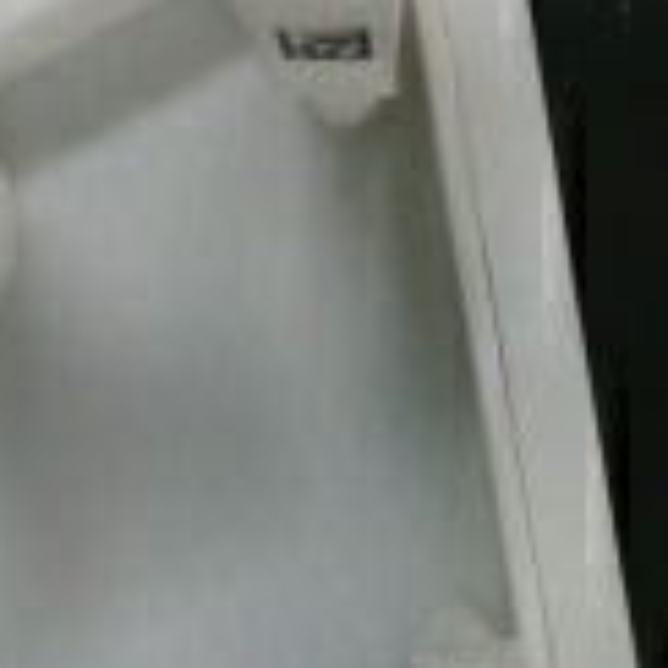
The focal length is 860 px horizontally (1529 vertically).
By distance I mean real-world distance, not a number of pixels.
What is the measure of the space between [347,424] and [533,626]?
64 mm

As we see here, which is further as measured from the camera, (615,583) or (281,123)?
(281,123)

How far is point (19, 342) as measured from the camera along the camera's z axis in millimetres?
259

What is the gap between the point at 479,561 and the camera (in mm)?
247

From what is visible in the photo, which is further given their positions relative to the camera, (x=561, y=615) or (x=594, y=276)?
(x=594, y=276)

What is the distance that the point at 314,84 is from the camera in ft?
0.660

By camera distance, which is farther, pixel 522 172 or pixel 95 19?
pixel 95 19

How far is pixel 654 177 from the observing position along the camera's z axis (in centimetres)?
24.3

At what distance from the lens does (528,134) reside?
0.218 metres

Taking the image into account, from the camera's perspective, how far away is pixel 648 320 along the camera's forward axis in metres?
0.243

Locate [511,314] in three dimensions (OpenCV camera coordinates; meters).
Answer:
(0.046, -0.003, 0.219)

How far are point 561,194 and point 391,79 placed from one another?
7.0 centimetres

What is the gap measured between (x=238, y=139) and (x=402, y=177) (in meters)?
0.047

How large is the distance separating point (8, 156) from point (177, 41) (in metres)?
0.052

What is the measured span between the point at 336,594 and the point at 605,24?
0.120m

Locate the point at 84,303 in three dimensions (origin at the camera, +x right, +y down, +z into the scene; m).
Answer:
(-0.071, -0.005, 0.258)

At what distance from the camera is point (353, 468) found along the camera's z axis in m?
0.251

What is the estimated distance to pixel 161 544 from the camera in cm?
25.6

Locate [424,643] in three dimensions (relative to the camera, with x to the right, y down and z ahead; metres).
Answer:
(0.025, 0.049, 0.239)

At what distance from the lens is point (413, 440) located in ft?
0.818
